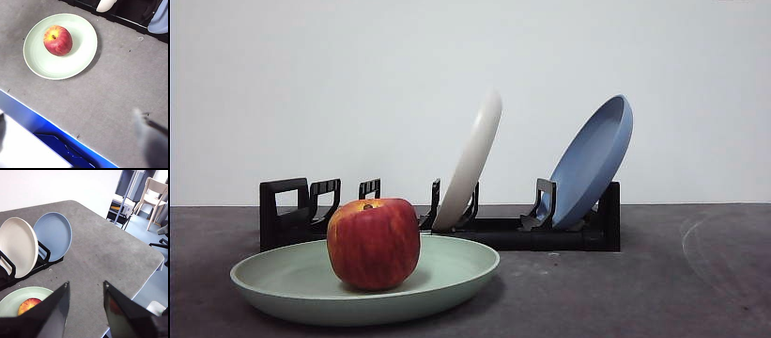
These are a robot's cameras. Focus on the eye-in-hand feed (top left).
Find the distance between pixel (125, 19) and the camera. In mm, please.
507 millimetres

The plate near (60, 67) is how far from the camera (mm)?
500 millimetres

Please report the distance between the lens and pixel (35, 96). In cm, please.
48.3 centimetres

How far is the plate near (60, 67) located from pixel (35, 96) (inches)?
3.8 inches

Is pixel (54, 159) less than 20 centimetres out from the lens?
No

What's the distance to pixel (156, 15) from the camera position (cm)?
50.1 centimetres

